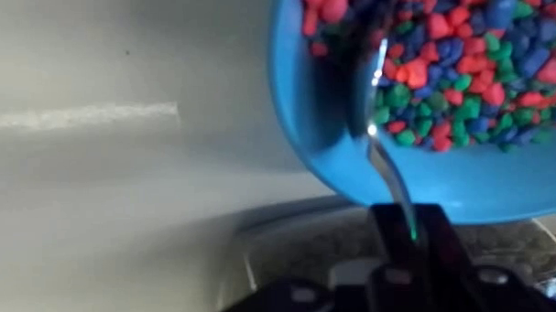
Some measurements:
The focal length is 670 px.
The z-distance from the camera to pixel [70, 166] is 267 millimeters.
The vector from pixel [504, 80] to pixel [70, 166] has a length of 165 millimeters.
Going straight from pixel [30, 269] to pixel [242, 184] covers 111 millimeters.
